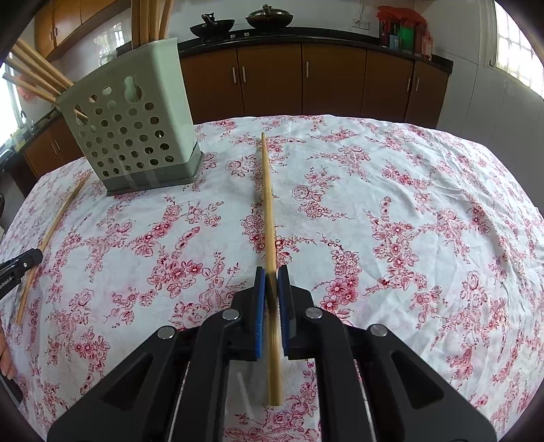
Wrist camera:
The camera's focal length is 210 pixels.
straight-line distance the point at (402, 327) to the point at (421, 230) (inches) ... 3
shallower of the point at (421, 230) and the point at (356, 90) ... point at (421, 230)
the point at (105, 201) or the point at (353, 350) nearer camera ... point at (353, 350)
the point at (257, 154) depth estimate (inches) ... 9
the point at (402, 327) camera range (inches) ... 4
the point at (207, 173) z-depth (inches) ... 8
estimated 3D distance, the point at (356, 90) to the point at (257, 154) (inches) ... 50
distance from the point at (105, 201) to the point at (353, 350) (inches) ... 11
